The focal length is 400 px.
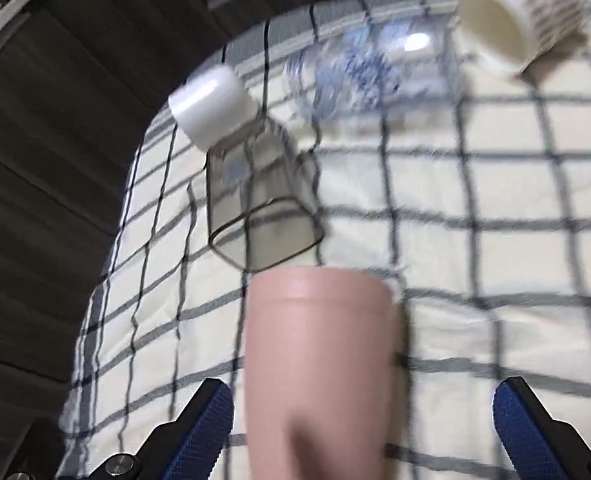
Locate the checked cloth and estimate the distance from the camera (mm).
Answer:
[582,286], 169 mm

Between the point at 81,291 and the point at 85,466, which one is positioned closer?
the point at 85,466

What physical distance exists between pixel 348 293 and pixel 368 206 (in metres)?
0.11

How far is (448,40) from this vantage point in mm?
226

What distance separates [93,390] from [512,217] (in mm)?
373

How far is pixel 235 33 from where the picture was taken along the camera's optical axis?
37.74 inches

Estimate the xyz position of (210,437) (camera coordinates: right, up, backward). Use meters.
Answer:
(-0.025, -0.052, -0.097)

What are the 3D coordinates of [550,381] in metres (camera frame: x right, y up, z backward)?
(0.123, -0.069, -0.157)

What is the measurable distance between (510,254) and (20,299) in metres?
0.92

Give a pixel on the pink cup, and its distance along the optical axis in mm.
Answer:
(318, 395), 158 mm

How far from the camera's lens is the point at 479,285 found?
7.89 inches

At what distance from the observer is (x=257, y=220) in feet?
1.00

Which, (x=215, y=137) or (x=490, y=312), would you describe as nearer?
(x=490, y=312)

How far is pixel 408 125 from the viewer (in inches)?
11.04

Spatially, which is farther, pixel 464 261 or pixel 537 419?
pixel 464 261

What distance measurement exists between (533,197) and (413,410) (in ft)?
0.47

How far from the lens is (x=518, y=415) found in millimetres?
84

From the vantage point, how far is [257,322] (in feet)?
0.60

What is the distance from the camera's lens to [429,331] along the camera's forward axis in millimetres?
200
